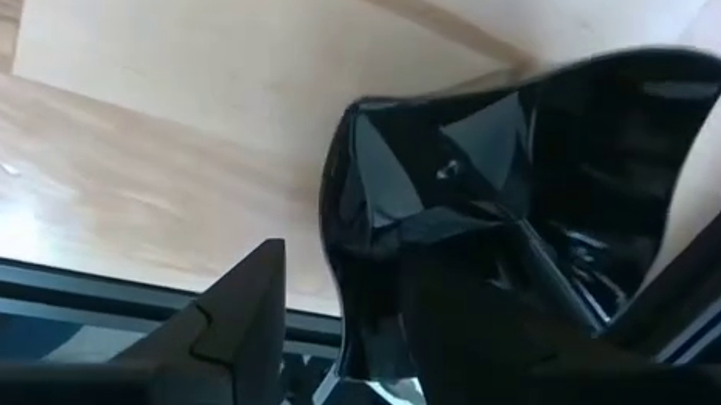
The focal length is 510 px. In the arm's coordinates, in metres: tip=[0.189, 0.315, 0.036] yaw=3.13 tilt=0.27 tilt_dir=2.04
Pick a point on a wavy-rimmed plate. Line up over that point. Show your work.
Wavy-rimmed plate: at (528, 187)
Spot straight below the gripper: (338, 241)
Gap right in the image ≈ 0.042 m
Gap up in the image ≈ 0.012 m
Image right, in the arm's axes = (cos(yaw), sin(yaw)) = (cos(3.13), sin(3.13)) = (-1.000, 0.012)
Image up, in the arm's axes = (-sin(yaw), cos(yaw)) = (-0.012, -1.000)
Move = gap right × image right + gap up × image up = 0.042 × (-1.000, 0.012) + 0.012 × (-0.012, -1.000) = (-0.042, -0.011) m
Target = tip + move = (0.189, 0.315) + (-0.042, -0.011) = (0.147, 0.304) m
Length of the move = √((-0.042)² + (-0.011)²) = 0.043 m
Lined up before moving (within 0.02 m)? 0.043 ≥ 0.02, so no
